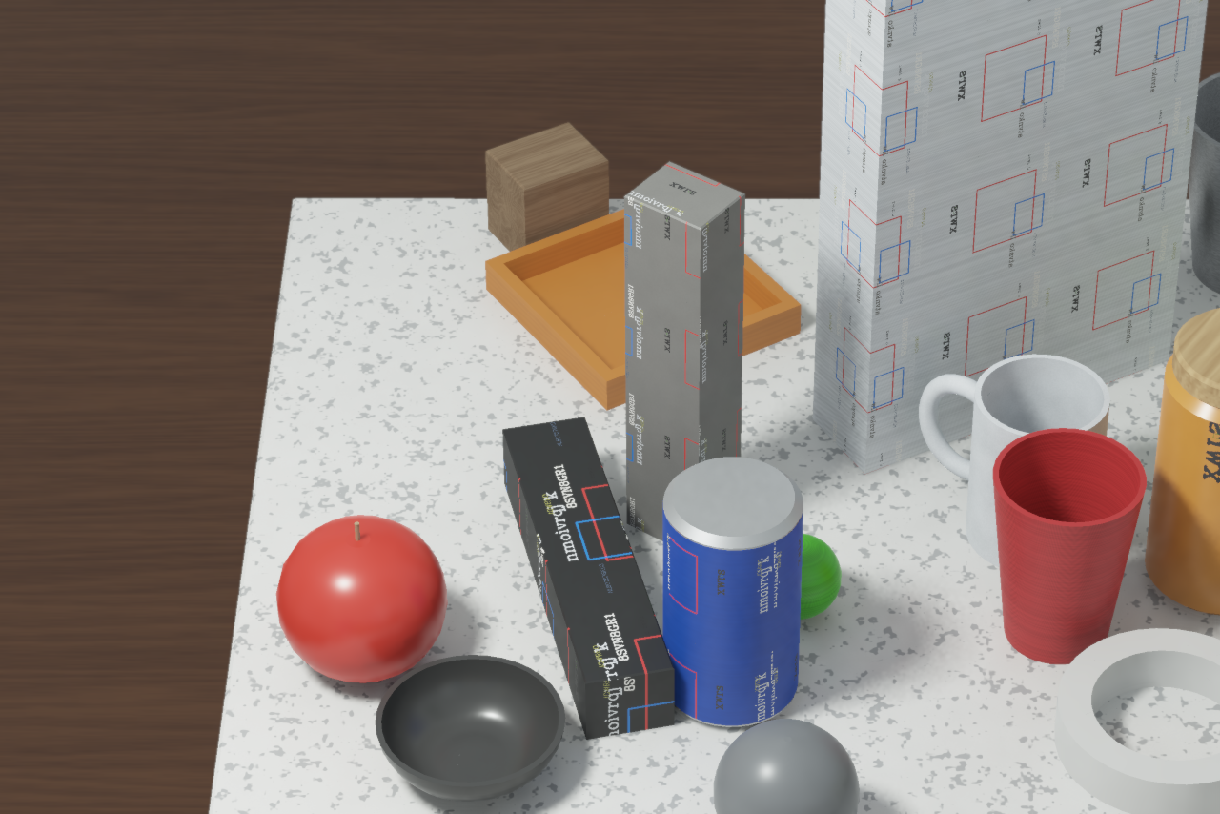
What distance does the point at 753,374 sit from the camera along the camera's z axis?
6.649 ft

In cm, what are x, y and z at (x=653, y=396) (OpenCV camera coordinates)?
(2.2, -0.5, 186.3)

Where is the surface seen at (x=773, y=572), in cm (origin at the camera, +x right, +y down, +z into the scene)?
(7.6, 7.7, 175.2)

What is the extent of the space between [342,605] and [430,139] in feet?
5.34

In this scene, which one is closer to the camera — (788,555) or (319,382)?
(788,555)

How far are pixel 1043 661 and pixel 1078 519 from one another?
72 millimetres

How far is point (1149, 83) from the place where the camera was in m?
1.90

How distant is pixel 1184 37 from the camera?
1893mm

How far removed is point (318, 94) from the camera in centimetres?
343.9

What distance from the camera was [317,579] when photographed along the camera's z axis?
1796mm

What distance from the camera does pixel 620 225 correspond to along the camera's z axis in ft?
6.91

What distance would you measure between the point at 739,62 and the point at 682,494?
69.04 inches

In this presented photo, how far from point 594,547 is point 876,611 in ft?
0.48

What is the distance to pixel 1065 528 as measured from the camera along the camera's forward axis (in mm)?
1776

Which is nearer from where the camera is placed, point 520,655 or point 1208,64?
point 520,655

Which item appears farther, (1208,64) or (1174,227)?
(1208,64)

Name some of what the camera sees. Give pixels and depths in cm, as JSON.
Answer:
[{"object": "bowl", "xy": [470, 726], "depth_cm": 180.9}, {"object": "box", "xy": [588, 579], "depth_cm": 184.0}]

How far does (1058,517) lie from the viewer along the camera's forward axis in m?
1.86
